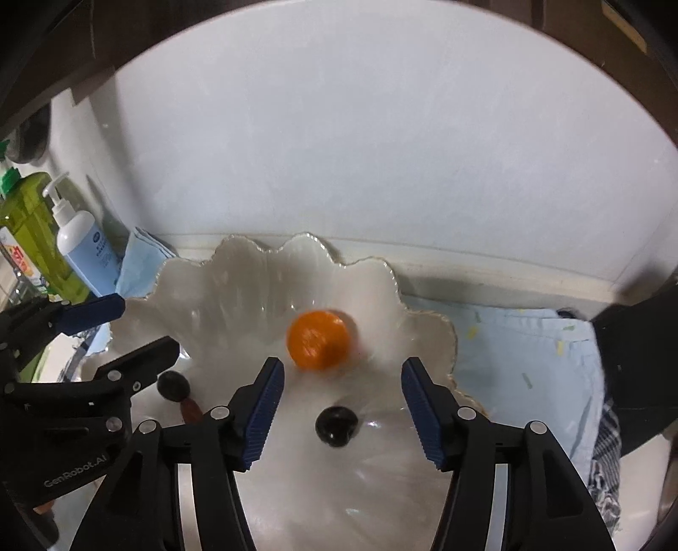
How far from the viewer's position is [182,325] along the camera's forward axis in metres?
0.201

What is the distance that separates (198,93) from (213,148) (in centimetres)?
4.7

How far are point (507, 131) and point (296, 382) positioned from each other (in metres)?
0.231

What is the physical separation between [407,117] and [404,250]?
0.364 ft

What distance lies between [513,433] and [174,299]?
0.246 m

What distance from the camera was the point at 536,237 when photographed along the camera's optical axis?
0.568 ft

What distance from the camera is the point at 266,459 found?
0.155 m

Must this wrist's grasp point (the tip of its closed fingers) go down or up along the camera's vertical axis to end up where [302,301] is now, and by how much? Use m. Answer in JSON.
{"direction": "up", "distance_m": 0.028}

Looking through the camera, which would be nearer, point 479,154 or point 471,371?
point 479,154

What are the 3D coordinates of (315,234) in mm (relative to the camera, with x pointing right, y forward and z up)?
(-23, 214, 48)

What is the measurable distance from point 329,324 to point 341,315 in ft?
0.045

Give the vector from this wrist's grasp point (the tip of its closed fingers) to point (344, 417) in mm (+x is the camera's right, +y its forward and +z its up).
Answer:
(0, 26, -45)

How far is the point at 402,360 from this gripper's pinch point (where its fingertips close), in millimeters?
53

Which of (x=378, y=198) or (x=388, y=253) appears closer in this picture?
(x=378, y=198)

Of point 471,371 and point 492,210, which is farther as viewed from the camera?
point 471,371

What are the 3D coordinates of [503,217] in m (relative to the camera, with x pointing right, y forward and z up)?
(0.124, 0.168, 0.057)

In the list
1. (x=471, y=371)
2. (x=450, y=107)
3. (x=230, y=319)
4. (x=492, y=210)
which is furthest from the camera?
(x=230, y=319)

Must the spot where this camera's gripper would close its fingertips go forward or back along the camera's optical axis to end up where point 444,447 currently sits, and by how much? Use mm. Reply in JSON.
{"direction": "back", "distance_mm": 65}

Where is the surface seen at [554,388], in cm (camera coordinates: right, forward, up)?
(19.0, 16.5, -8.7)

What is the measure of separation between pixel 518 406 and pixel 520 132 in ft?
0.674

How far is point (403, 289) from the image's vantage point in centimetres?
22.8

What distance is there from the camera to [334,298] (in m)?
0.198

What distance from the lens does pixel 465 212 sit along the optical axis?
174 mm

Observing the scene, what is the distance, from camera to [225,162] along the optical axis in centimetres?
16.5

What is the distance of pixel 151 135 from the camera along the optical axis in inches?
5.53

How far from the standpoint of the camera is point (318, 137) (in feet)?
0.478

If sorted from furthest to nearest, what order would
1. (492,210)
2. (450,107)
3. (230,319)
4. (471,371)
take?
1. (230,319)
2. (471,371)
3. (492,210)
4. (450,107)
